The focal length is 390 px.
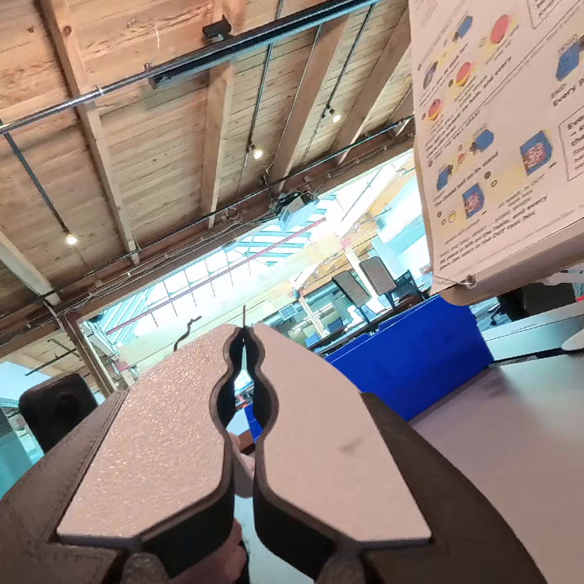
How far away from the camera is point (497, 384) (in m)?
0.42

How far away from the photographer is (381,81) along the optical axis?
18.345ft

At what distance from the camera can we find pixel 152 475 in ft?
0.22

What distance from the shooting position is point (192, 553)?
6.4cm

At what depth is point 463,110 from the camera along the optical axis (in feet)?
1.42

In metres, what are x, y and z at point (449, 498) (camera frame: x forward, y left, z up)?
(0.070, -0.028, -0.038)

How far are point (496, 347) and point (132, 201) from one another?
4.80m

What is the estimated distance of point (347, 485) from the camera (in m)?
0.07

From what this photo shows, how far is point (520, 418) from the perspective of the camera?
0.31 metres

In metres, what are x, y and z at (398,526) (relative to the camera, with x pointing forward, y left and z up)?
(0.063, -0.018, -0.040)

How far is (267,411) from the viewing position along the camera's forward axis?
0.298 ft

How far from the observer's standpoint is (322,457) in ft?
0.25

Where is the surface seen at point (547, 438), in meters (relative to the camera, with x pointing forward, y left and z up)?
(0.262, -0.162, -0.098)
